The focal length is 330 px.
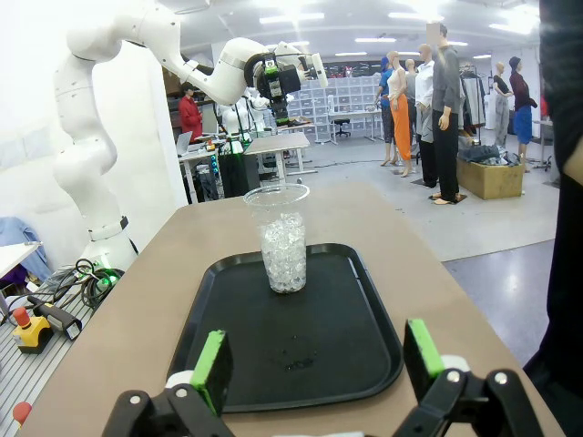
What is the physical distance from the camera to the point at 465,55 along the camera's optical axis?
534.9 centimetres

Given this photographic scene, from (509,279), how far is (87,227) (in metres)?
2.246

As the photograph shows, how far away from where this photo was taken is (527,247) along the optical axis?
209.4cm

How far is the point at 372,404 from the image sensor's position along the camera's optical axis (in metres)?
0.272

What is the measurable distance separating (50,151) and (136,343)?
209.3cm

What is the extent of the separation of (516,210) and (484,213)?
0.381 m

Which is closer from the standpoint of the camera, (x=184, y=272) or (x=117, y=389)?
(x=117, y=389)

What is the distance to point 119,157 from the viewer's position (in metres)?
1.821

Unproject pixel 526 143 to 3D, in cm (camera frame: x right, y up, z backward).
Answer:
(343.9, 122.5, -375.8)

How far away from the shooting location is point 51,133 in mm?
1767

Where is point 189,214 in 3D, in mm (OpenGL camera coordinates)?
(-275, 42, -931)

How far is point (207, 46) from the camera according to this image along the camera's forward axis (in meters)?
5.095

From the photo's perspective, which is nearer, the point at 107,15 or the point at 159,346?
the point at 159,346

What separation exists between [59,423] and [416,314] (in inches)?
17.74

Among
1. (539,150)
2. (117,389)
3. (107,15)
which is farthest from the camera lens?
(539,150)

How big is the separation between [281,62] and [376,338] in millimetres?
584

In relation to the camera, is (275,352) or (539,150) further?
(539,150)

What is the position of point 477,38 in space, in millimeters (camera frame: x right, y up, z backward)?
(3698, 3662, -4872)

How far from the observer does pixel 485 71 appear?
541.7 cm

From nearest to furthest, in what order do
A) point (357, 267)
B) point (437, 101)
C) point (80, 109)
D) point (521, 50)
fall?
point (357, 267) < point (80, 109) < point (437, 101) < point (521, 50)

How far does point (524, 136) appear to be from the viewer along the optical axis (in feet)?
12.134

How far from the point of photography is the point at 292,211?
45.9cm

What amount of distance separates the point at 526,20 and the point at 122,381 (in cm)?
638.1
